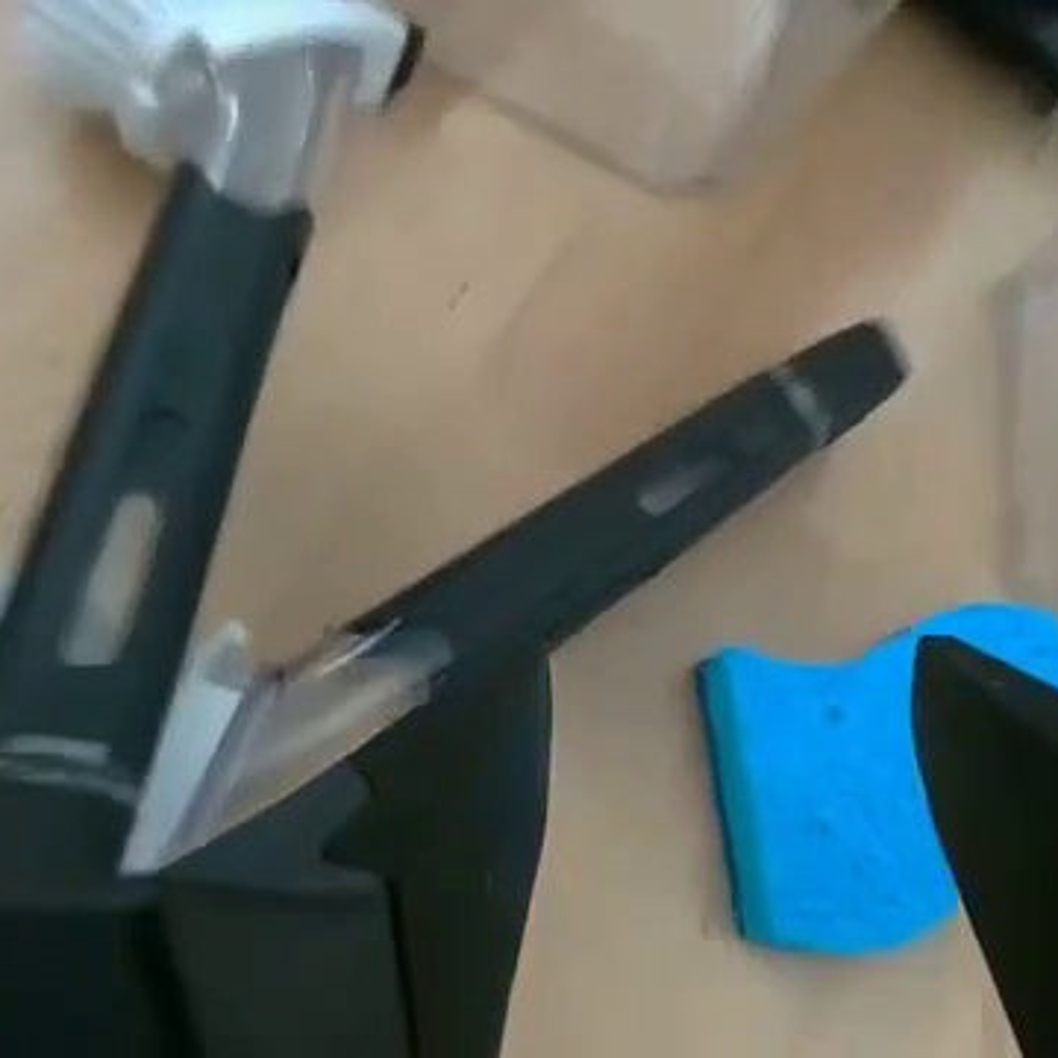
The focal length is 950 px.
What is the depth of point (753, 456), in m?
0.23
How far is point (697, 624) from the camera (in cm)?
24.7
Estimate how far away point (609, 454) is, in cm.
25.7
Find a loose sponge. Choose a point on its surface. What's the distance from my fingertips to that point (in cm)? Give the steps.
Where the fingertips would meet: at (723, 694), depth ≈ 10.9 cm
Loose sponge: at (865, 806), depth ≈ 22.7 cm
Ahead = object depth - fingertip depth = 22.7 - 10.9 = 11.8 cm
Right of the fingertips ≈ 4.6 cm
Down from the fingertips ≈ 4.7 cm
Distance = √(ahead² + right² + down²) = √(11.8² + 4.6² + 4.7²) = 13.5 cm
